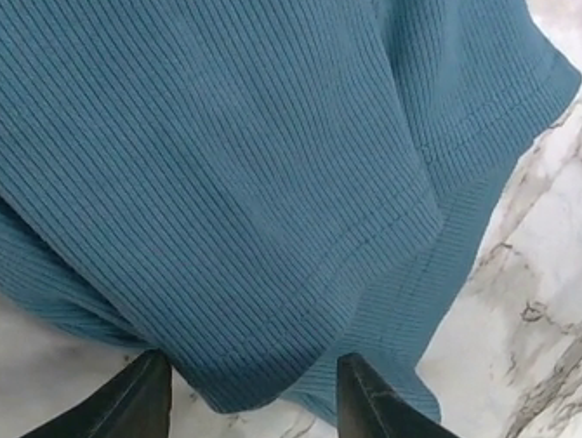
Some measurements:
larger camera distance the surface at x=264, y=4 or the surface at x=324, y=178:
surface at x=324, y=178
larger camera distance the surface at x=105, y=249 or the surface at x=363, y=148:
surface at x=363, y=148
larger camera distance the surface at x=139, y=296 or the surface at x=395, y=176:
surface at x=395, y=176
the surface at x=282, y=249 distance to camera (centimeters):
14.4
line length the surface at x=363, y=148 to the surface at x=395, y=176 (centimeters):
1.1
